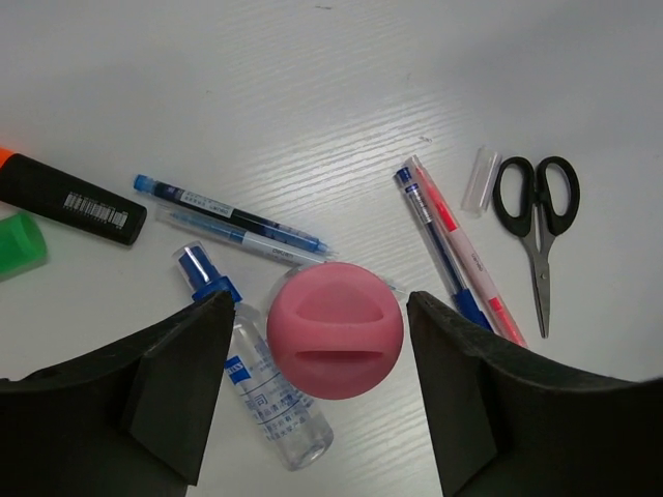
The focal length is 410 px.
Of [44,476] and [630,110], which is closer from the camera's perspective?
[44,476]

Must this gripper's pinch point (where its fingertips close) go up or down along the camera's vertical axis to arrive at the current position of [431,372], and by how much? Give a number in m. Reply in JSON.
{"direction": "down", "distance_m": 0.019}

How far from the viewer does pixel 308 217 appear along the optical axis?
0.244m

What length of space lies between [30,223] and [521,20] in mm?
332

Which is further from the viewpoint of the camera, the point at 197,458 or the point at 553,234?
the point at 553,234

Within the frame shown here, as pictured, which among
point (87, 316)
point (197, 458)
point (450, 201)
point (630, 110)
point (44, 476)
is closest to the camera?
point (44, 476)

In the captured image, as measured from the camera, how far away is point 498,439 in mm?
70

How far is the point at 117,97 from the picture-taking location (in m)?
0.236

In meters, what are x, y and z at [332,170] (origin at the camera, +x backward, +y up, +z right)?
(-0.248, 0.051, -0.002)

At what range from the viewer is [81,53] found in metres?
0.236

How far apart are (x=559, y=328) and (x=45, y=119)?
33.6 centimetres

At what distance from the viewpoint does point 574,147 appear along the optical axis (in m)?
0.272

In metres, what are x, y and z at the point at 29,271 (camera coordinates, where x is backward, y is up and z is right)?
(-0.220, -0.010, -0.168)

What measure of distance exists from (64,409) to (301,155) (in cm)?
20.5

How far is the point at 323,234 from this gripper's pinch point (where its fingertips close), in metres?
0.099

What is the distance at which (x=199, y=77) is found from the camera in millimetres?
243

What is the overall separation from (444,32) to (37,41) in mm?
249

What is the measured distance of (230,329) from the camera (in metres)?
0.152

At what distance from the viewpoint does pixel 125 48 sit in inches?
9.43

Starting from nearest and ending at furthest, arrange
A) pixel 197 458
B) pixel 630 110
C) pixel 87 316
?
pixel 197 458
pixel 87 316
pixel 630 110

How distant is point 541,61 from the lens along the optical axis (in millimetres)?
275

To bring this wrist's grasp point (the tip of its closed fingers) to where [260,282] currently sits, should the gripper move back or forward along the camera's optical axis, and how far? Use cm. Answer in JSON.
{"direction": "forward", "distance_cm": 8.6}

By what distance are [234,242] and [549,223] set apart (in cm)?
19.9

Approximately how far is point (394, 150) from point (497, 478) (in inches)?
8.25

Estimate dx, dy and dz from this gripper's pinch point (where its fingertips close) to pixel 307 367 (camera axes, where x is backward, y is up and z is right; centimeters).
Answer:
(3.4, -1.6, -0.2)

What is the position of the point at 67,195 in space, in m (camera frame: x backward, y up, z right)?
(-0.215, 0.032, -0.143)

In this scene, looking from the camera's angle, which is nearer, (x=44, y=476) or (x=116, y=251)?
(x=44, y=476)
